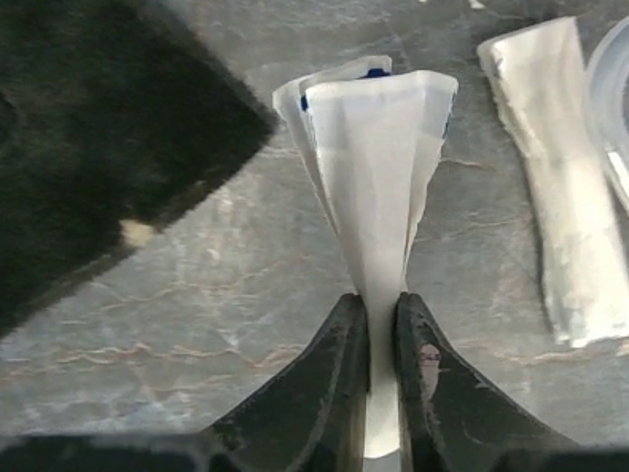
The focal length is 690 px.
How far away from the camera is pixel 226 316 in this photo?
0.19m

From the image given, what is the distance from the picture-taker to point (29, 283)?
18.8cm

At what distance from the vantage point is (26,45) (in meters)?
0.17

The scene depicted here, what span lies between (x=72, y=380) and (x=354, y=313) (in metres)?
0.11

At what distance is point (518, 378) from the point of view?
7.47 inches

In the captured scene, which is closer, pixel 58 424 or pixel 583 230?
pixel 583 230

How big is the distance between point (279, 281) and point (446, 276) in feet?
0.15

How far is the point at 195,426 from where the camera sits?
0.20m

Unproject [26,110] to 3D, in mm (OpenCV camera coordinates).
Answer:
(-69, -30, 173)

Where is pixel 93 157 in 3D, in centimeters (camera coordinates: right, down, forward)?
(-5.4, -1.9, 17.6)

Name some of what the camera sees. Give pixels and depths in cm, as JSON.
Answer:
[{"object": "thin white packet", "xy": [379, 152], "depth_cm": 16.0}]

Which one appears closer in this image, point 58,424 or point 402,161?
point 402,161

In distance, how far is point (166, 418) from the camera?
202mm

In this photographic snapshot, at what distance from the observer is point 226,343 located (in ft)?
0.64

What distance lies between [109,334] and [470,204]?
10.5 cm

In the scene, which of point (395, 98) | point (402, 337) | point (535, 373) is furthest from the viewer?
point (535, 373)

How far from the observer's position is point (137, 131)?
17.0cm

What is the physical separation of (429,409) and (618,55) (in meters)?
0.12
